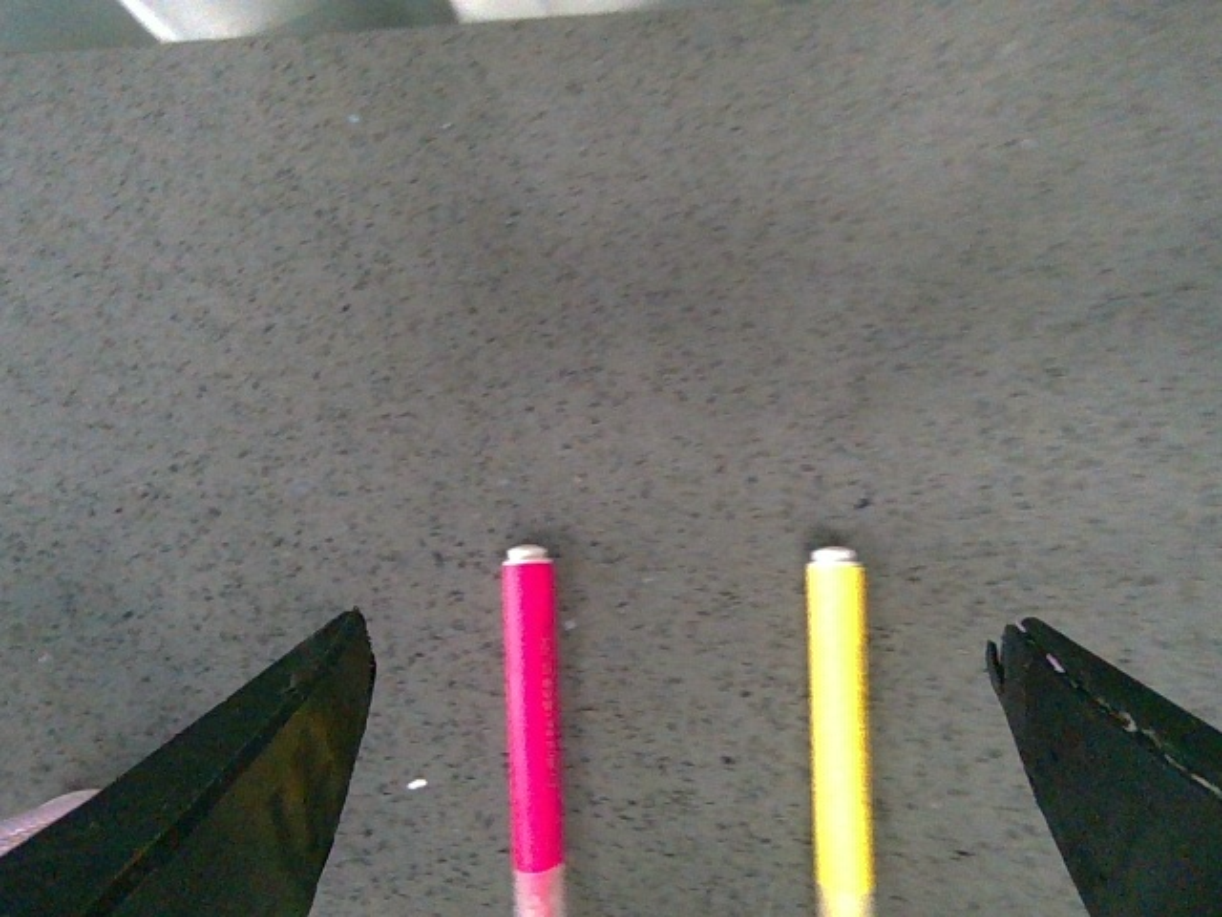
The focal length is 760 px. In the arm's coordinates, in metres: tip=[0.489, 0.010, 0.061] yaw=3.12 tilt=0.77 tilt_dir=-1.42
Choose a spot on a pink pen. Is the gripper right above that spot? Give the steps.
Pink pen: at (527, 577)
Where the gripper would land: (706, 643)
Offset right in the picture ~ -0.056 m
Offset up in the picture ~ 0.020 m
Picture right, in the arm's axes = (cos(yaw), sin(yaw)) = (cos(3.12), sin(3.12)) = (-1.000, 0.022)
Picture up, in the arm's axes = (-sin(yaw), cos(yaw)) = (-0.022, -1.000)
Move = offset right * picture right + offset up * picture up = -0.056 * (-1.000, 0.022) + 0.020 * (-0.022, -1.000) = (0.056, -0.021) m
New position = tip + move = (0.489, 0.010) + (0.056, -0.021) = (0.545, -0.011) m
Distance to move = sqrt(0.056**2 + (-0.021)**2) = 0.060 m
Lined up (within 0.02 m)? 0.060 >= 0.02, so no
